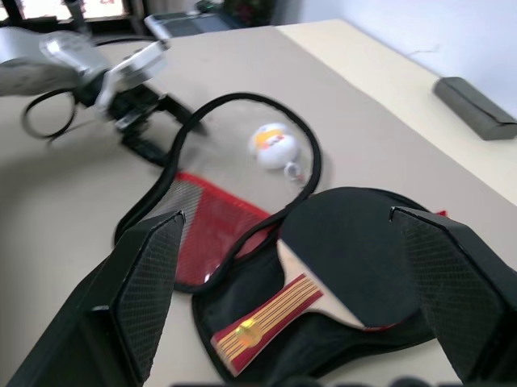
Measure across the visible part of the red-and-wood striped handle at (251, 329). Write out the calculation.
Physical size ≈ 9.9 cm
Opposite edges: (221, 358), (308, 278)
Apparent size = √((308 - 221)² + (358 - 278)²) = 118 px
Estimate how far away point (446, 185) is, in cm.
40.9
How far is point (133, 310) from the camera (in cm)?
6.6
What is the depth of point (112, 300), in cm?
6.0
